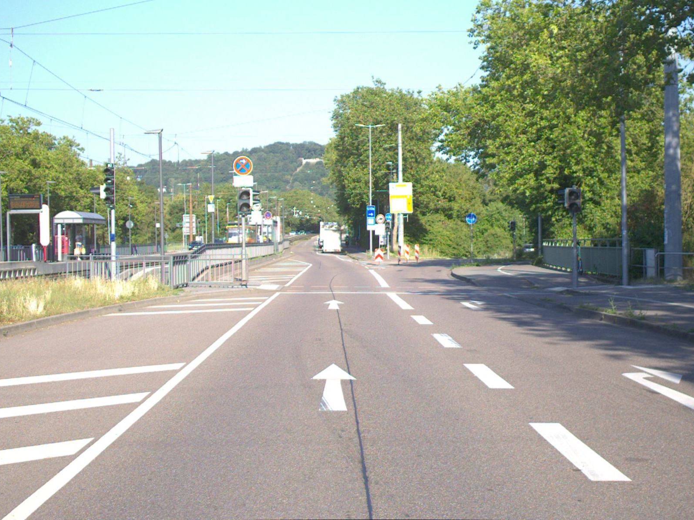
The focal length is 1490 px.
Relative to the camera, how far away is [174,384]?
15162 millimetres

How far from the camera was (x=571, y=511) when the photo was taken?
329 inches

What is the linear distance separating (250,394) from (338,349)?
5.77 metres

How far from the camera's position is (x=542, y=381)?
15.8m

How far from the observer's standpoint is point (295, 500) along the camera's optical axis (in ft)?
28.2

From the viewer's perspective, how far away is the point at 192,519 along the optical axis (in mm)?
8009

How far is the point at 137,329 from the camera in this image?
23.6m

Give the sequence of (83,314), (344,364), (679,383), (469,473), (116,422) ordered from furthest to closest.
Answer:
1. (83,314)
2. (344,364)
3. (679,383)
4. (116,422)
5. (469,473)

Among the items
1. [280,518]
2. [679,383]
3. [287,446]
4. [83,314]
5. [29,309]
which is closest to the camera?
[280,518]

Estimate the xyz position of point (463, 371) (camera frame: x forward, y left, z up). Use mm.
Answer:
(16854, -1316, -1256)

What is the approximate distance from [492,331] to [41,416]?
41.0 feet

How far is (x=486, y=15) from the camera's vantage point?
2997 inches

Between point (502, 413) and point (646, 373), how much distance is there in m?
4.35

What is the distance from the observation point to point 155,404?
1344 centimetres

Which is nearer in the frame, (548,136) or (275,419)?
(275,419)

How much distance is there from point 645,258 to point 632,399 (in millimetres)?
31870

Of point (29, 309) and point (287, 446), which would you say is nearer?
point (287, 446)

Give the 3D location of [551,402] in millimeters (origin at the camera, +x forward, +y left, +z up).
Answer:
(13761, -1891, -1311)

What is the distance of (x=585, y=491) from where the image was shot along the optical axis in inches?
352

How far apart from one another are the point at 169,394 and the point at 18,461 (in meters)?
4.17

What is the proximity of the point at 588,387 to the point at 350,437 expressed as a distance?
450 centimetres

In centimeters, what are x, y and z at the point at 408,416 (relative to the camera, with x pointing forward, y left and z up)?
(1263, -53, -132)
